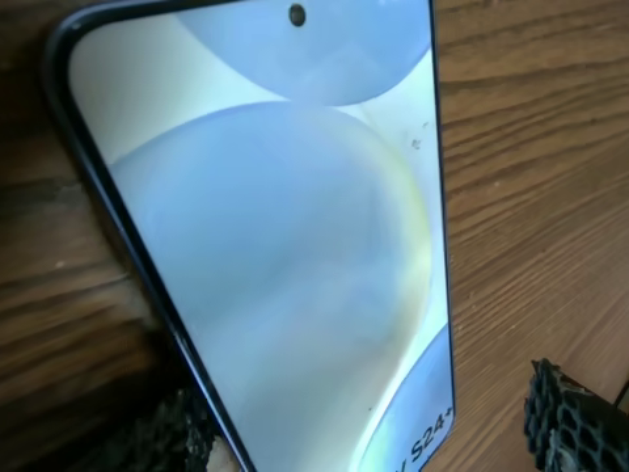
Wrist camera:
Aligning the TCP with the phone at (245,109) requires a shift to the left.
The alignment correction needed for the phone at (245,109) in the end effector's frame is 2.2 cm to the left and 5.9 cm up.
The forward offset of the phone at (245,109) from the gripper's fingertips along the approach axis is 0.7 cm.
